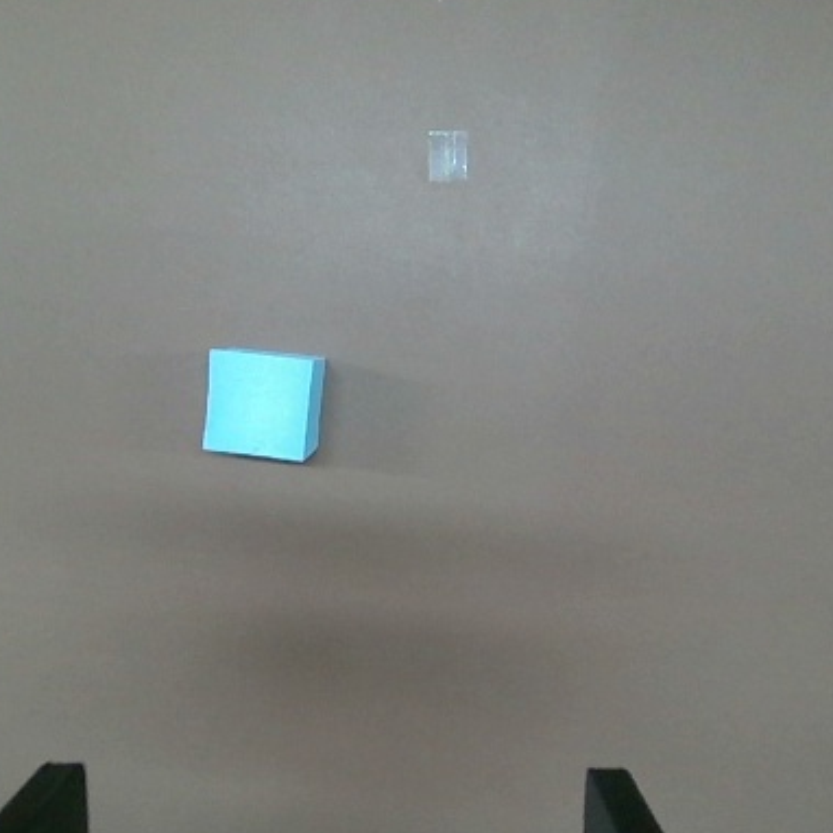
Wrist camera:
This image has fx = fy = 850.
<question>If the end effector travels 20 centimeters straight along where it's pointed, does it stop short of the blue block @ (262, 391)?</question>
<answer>Yes</answer>
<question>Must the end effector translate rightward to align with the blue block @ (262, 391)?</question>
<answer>No</answer>
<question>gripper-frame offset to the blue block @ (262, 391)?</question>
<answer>7.0 centimeters left, 7.6 centimeters up, 36.1 centimeters forward</answer>
